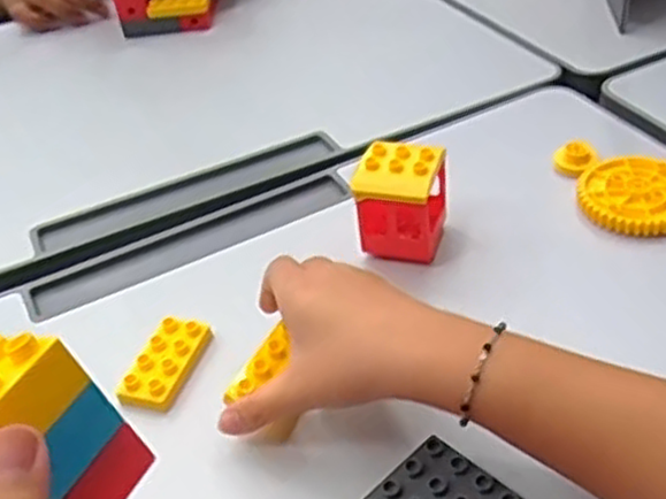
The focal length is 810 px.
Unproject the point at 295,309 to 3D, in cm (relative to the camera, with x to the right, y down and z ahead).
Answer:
(-1.9, 3.1, 41.9)

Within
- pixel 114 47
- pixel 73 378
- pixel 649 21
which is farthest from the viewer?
pixel 114 47

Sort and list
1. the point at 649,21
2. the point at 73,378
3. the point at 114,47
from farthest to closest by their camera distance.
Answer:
the point at 114,47 > the point at 649,21 > the point at 73,378

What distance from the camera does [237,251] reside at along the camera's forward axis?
591 mm

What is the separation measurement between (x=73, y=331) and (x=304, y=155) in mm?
235

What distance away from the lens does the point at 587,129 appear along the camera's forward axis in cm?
65.2

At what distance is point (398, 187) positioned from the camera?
1.657 ft

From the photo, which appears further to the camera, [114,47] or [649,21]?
[114,47]

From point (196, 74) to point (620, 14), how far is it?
1.476 ft

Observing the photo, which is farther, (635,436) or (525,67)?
(525,67)

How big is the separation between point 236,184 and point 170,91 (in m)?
0.284

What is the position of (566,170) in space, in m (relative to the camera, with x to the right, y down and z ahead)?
(0.172, -0.058, 0.594)

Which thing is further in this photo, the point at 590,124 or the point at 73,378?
the point at 590,124

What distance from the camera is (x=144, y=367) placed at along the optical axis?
0.480 meters

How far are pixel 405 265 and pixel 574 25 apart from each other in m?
0.395

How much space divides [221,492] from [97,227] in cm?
27.6

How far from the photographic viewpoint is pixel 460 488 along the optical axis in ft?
1.301

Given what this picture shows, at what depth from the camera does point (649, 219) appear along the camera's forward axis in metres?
0.535

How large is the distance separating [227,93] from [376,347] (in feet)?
1.975

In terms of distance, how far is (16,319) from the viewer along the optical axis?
53.7 cm

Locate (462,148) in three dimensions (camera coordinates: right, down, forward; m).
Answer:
(0.104, -0.080, 0.646)

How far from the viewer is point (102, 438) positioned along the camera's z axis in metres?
0.269

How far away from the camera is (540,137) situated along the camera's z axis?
2.123 ft
